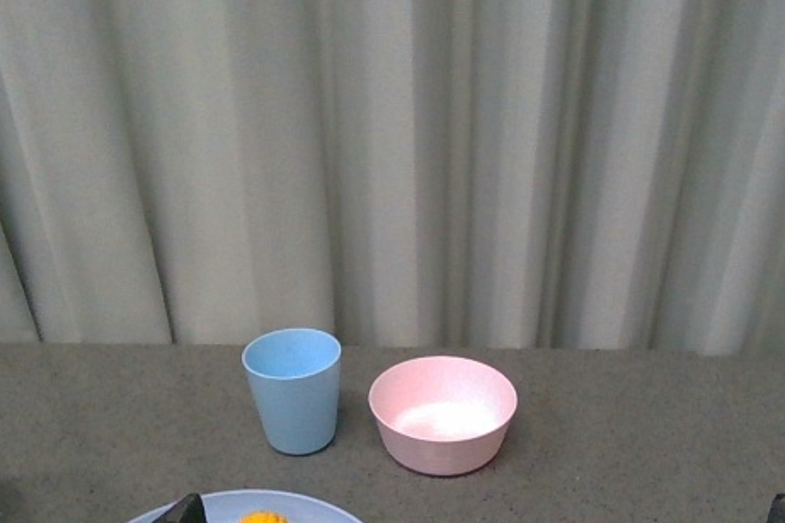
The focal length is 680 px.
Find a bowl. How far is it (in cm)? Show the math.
Location: (443, 409)
Opposite edges: (375, 415), (511, 415)
Apparent size = 511 − 375 = 136 px
Physical size ≈ 11.1 cm
Depth = focal length × physical size / apparent size = 680 × 11.1 / 136 = 55.5 cm
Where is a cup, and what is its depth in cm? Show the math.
Location: (303, 428)
Opposite edges: (291, 329), (291, 454)
Apparent size = 454 − 329 = 125 px
Physical size ≈ 10.4 cm
Depth = focal length × physical size / apparent size = 680 × 10.4 / 125 = 56.6 cm
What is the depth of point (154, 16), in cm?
56.3
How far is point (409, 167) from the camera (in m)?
0.625
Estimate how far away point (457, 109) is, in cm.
62.9
